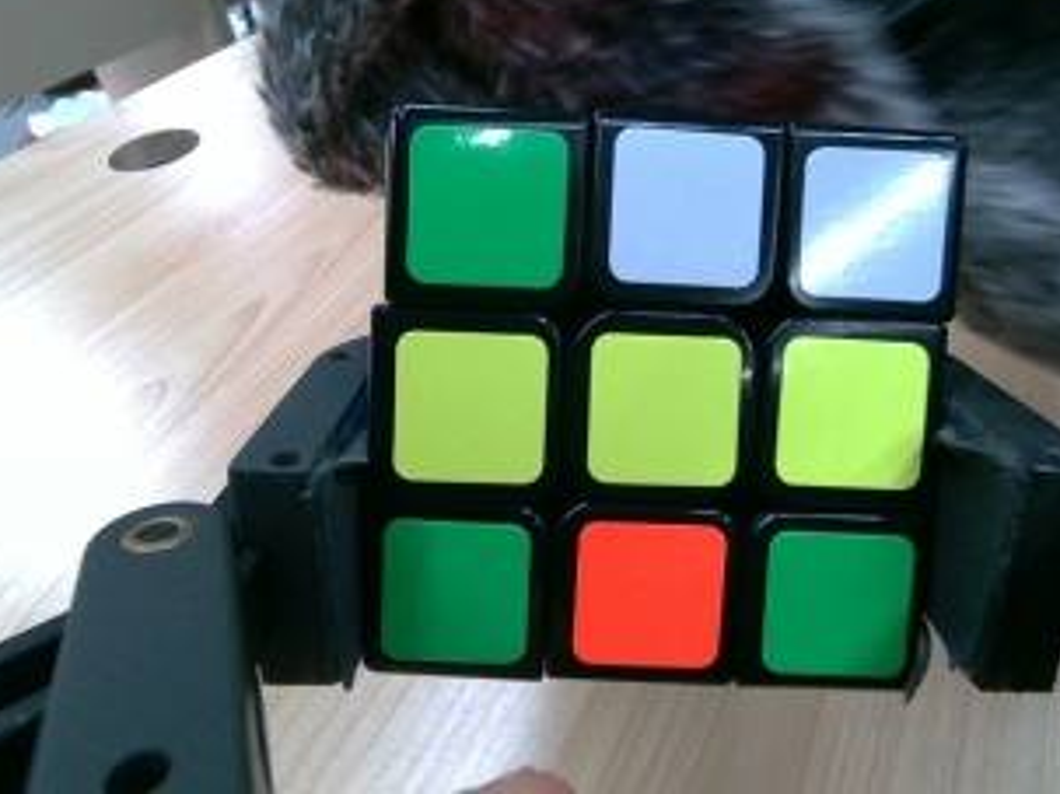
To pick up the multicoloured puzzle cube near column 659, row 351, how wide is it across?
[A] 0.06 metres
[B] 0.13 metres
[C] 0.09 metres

[A] 0.06 metres

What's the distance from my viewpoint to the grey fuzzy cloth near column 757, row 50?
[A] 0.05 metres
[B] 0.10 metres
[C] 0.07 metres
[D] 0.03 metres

[B] 0.10 metres

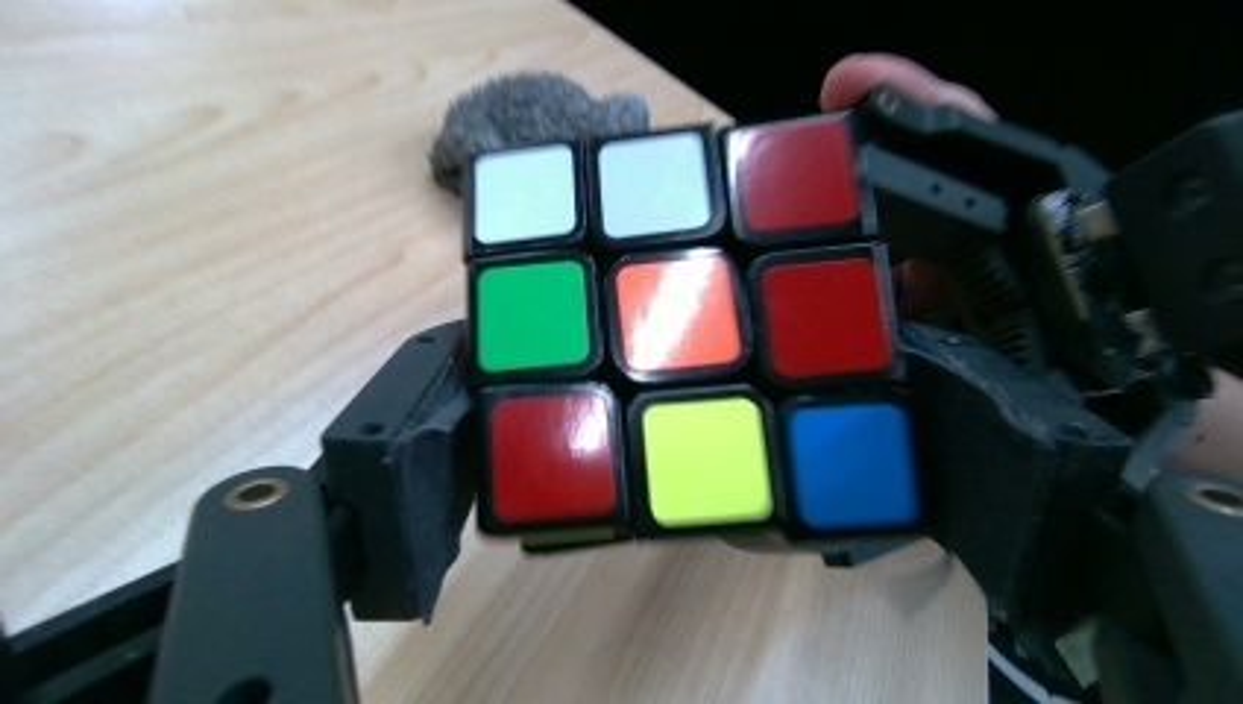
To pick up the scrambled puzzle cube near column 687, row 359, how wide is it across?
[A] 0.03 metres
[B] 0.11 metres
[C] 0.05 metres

[C] 0.05 metres

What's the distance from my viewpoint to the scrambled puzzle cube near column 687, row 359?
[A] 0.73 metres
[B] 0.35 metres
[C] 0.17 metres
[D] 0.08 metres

[D] 0.08 metres

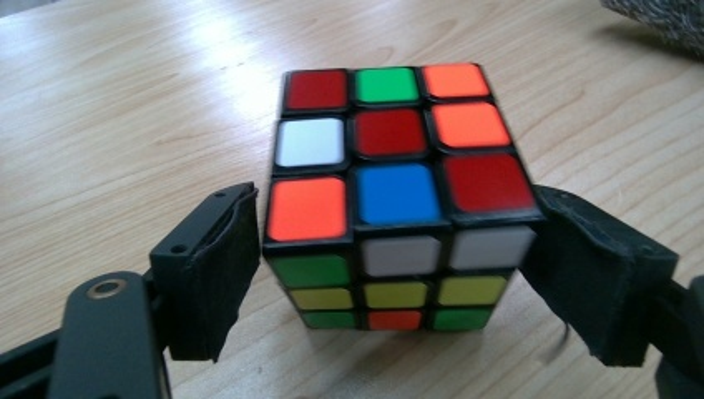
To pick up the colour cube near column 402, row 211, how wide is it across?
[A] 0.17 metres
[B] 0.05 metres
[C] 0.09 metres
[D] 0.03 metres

[B] 0.05 metres

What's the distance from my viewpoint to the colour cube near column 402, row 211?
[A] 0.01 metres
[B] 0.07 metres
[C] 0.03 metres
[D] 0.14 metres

[B] 0.07 metres

